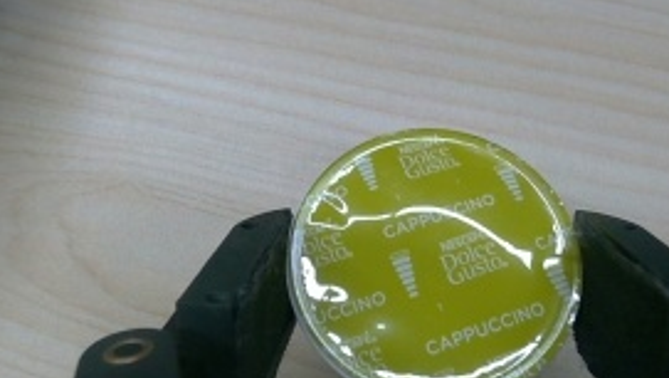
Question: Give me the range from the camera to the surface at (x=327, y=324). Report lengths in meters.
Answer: 0.080 metres

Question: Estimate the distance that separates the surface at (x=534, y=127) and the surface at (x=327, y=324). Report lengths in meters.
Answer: 0.100 metres

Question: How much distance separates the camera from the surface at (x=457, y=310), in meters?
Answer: 0.078 metres

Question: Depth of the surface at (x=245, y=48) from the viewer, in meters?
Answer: 0.168 metres

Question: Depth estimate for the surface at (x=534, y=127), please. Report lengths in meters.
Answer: 0.151 metres

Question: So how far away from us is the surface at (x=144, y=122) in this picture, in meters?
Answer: 0.159 metres

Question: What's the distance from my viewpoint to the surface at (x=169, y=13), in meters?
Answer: 0.175 metres

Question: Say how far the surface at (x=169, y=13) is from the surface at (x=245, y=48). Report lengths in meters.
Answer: 0.028 metres

